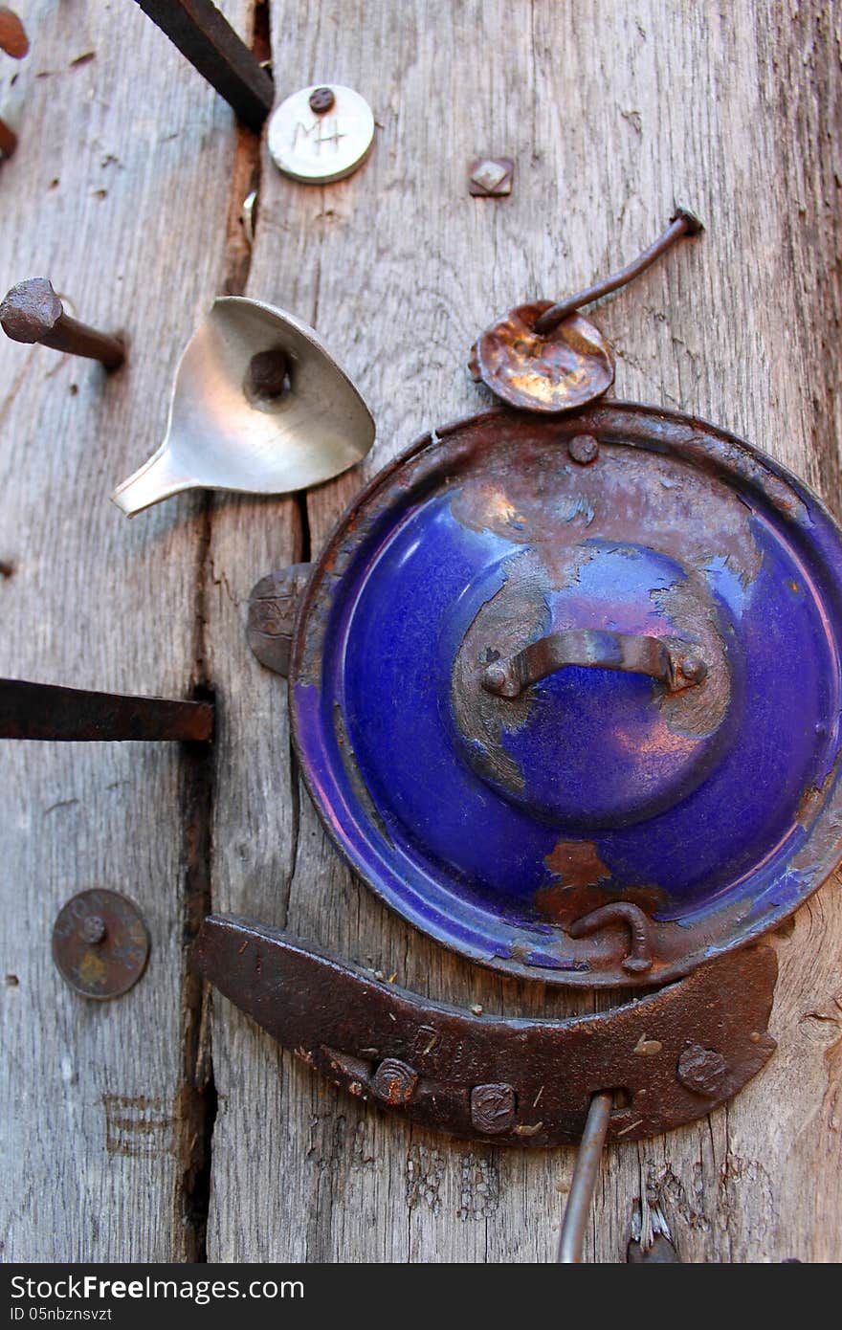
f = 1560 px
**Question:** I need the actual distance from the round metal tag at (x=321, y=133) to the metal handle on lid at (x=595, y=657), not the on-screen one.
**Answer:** Approx. 24.3 centimetres.

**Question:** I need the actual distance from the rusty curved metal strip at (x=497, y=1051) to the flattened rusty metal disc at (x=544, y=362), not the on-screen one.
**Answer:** Approx. 22.8 centimetres.

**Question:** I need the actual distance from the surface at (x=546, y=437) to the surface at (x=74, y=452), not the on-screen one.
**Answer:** Approx. 17.7 centimetres.

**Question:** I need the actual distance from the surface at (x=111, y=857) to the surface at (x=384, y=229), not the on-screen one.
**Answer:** Approx. 24.3 centimetres.

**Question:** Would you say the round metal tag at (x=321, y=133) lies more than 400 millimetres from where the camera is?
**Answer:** Yes.

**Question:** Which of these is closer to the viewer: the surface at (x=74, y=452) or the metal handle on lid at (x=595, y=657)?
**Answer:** The metal handle on lid at (x=595, y=657).

